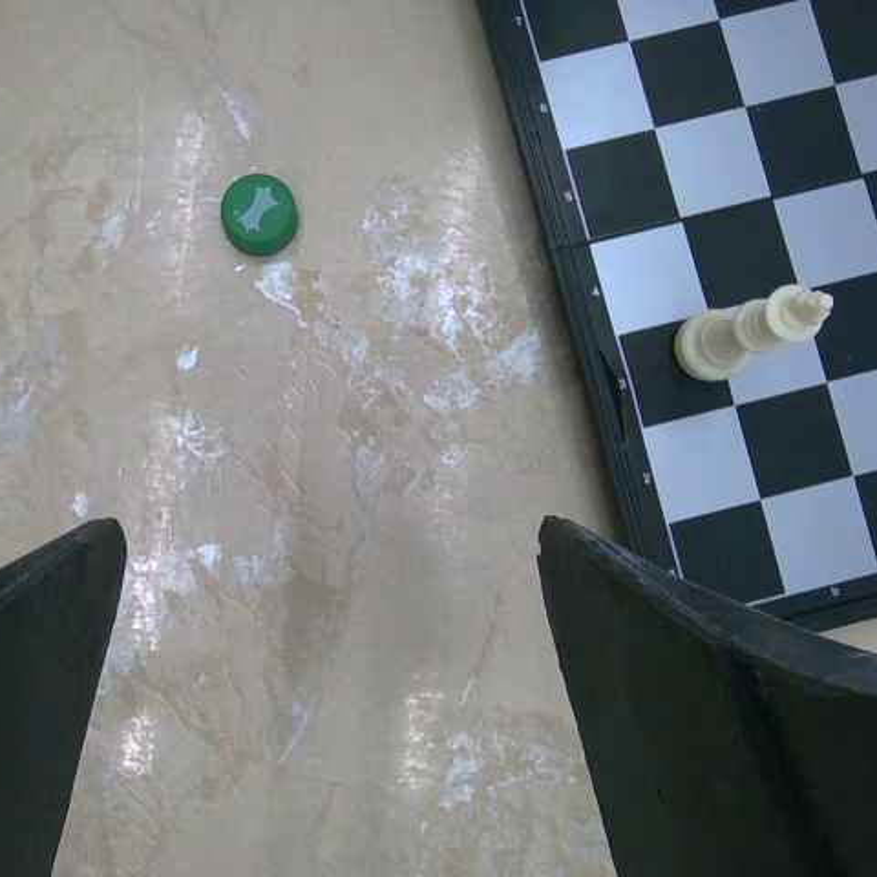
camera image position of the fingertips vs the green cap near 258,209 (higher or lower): lower
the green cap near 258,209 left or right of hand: left
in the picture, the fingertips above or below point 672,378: below
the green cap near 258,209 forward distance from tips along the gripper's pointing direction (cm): 16
